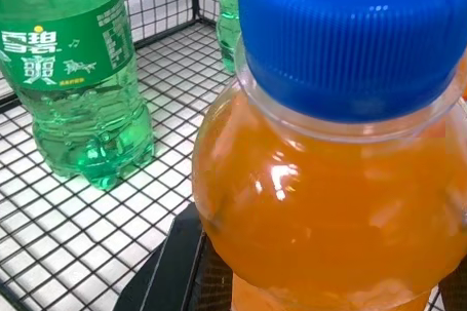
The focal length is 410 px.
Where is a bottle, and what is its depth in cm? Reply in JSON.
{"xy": [45, 1], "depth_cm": 16.1}
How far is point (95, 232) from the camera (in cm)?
21.3
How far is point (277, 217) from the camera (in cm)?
6.2
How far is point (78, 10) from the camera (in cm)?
16.9
